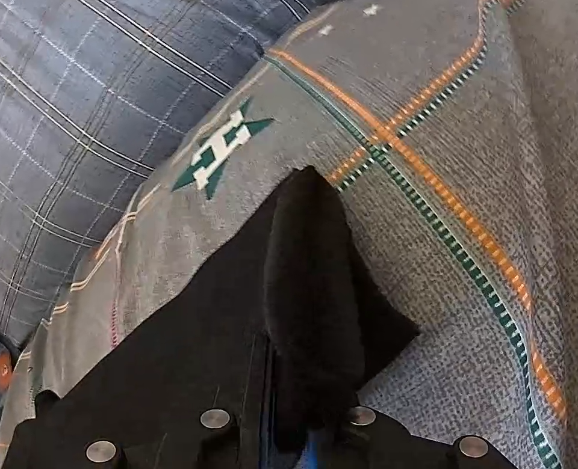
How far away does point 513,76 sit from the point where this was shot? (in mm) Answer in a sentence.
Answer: The camera is 118 millimetres from point 513,76.
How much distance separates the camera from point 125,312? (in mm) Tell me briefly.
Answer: Roughly 294 millimetres from the viewpoint.
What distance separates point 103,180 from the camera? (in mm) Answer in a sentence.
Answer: The depth is 470 millimetres.
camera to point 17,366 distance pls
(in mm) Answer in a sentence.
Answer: It's roughly 487 millimetres from the lens.
